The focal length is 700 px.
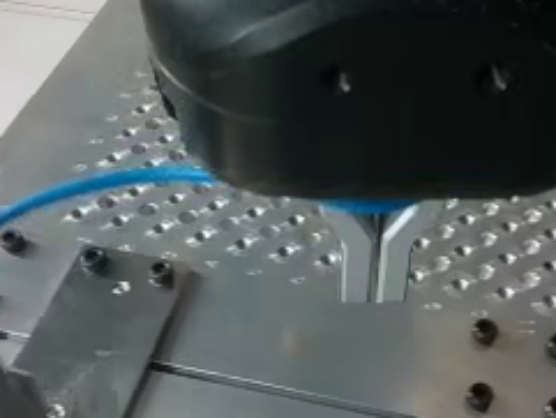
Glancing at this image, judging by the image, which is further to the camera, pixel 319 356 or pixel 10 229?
pixel 10 229

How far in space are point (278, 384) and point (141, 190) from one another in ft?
0.417

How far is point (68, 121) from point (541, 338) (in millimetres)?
264

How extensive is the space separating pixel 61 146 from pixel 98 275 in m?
0.095

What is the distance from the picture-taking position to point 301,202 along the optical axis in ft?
1.136

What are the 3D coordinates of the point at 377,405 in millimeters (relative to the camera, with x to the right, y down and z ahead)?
(39, 76, 268)

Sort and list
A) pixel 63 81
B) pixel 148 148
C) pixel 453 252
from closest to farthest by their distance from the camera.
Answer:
pixel 453 252 < pixel 148 148 < pixel 63 81

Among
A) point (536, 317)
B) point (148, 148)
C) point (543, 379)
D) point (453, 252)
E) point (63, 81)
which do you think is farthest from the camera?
point (63, 81)

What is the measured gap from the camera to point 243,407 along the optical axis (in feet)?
0.884

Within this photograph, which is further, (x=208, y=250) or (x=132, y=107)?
(x=132, y=107)

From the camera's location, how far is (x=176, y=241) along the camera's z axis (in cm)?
32.8

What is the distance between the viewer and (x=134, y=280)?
307 mm

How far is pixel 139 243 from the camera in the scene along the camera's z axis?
0.327 metres

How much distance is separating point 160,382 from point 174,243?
72mm

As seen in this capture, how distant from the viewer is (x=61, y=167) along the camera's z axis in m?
0.363

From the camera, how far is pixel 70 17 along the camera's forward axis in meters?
1.716

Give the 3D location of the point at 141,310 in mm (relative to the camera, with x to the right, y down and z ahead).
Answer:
(-57, 43, 297)

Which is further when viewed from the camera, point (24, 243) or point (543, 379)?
point (24, 243)

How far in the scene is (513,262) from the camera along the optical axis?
12.49 inches

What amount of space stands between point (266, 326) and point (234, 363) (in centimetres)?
2.2

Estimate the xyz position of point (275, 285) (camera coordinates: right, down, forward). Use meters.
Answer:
(-0.001, 0.034, 0.310)

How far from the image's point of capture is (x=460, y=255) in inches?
12.62

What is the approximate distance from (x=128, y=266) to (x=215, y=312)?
0.045 meters
